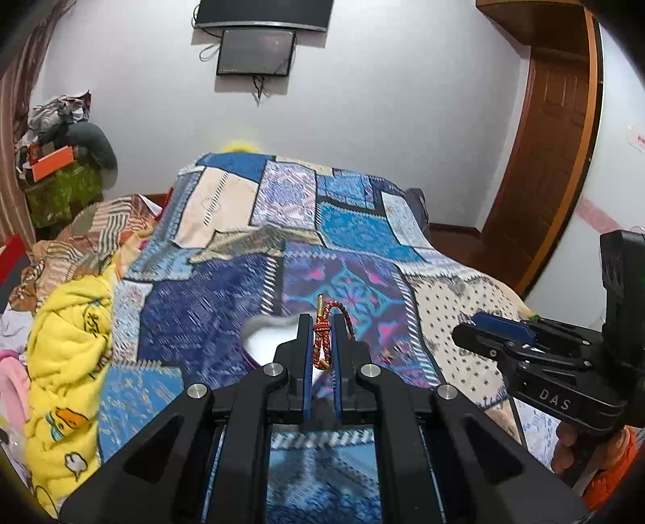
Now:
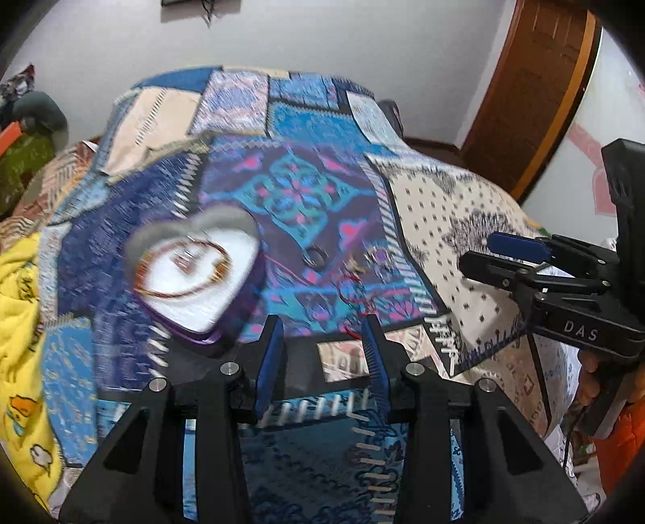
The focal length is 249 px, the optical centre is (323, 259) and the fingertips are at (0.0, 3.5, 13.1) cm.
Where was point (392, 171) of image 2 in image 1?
[417, 281]
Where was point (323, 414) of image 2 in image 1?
[346, 442]
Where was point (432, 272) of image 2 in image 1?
[440, 358]
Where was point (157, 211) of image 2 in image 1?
[249, 302]
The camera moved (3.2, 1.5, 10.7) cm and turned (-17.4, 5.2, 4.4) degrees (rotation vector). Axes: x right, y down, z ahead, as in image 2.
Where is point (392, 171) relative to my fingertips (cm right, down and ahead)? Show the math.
Match in image 1: (417, 281)
Lens distortion: too large to triangulate
Depth ≈ 28.3 cm
Right of the camera ≈ 8.5 cm
Down from the camera ≈ -10.8 cm
Offset = (right, down, depth) - fingertips = (8.5, -10.8, 28.3) - (0.0, 3.5, 13.1) = (8.5, -14.3, 15.2) cm
Between the fingers? no
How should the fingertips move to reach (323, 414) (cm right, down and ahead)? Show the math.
Match in image 1: (346, 442)
Lens distortion: too large to triangulate
Depth ≈ 11.8 cm
Right of the camera ≈ 0.0 cm
Down from the camera ≈ 8.6 cm
Offset = (right, down, depth) - fingertips = (0.0, 8.6, 11.8) - (0.0, 3.5, 13.1) = (0.0, 5.1, -1.3) cm
Between the fingers? no
